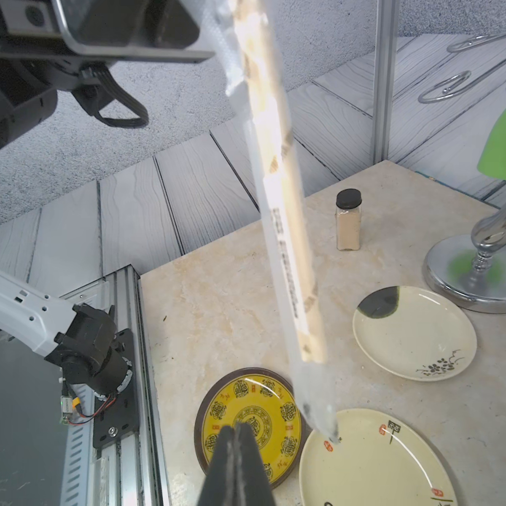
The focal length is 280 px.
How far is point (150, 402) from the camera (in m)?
0.45
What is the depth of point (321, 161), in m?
0.73
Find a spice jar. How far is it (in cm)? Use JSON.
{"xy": [348, 201], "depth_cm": 49.6}
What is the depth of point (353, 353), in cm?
41.9
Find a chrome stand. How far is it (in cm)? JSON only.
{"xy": [480, 269], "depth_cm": 42.7}
